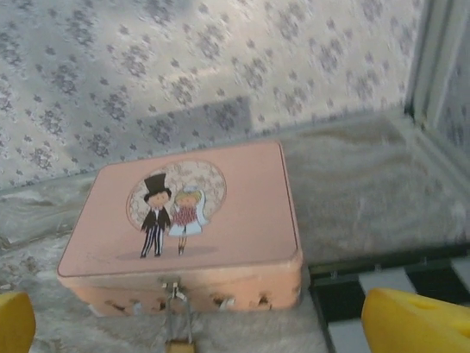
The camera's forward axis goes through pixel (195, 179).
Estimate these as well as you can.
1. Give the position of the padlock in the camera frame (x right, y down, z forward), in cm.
(-1.5, 16.2, 31.9)
